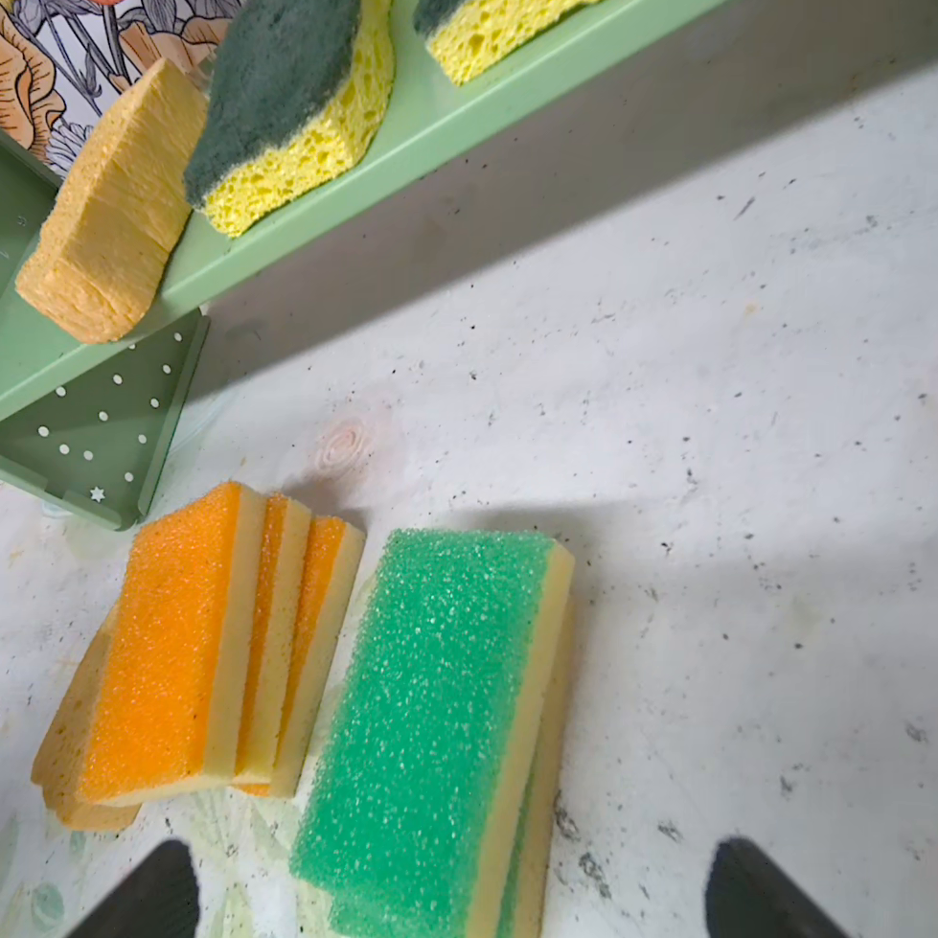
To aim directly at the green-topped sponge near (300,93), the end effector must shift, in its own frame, up.
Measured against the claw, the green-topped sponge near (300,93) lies left.
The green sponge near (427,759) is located 10.3 centimetres from the end effector's fingertips.
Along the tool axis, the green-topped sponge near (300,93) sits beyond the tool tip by 15.2 centimetres.
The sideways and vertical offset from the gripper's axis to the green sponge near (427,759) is 0.5 centimetres to the left and 6.4 centimetres down.
